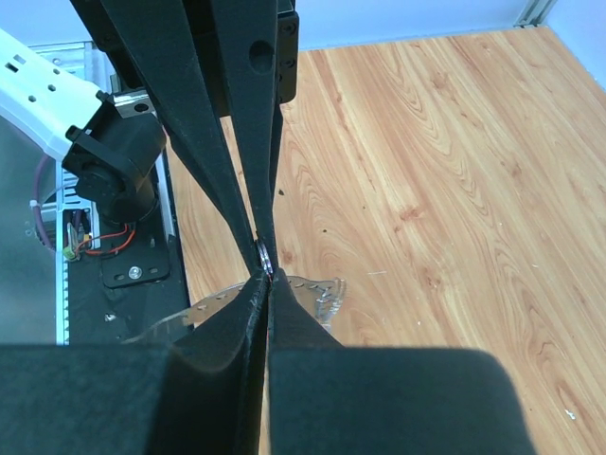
the surface at (160, 159)–the surface at (180, 204) distance (mm): 69
sensor-to-surface at (373, 143) distance (mm): 570
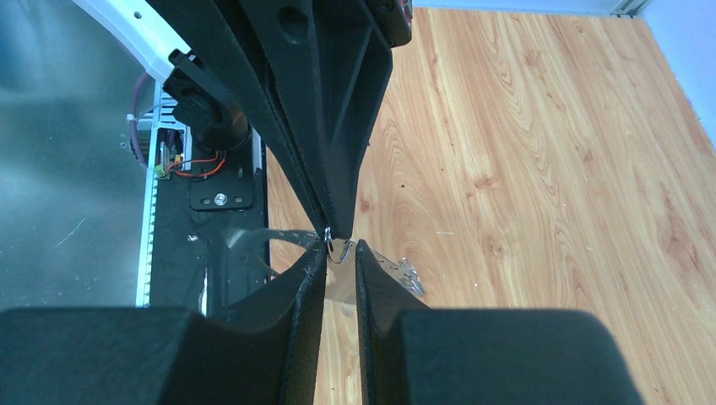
the surface at (438, 78)–the surface at (605, 256) distance (mm): 336
sensor-to-surface at (605, 256) distance (mm): 474
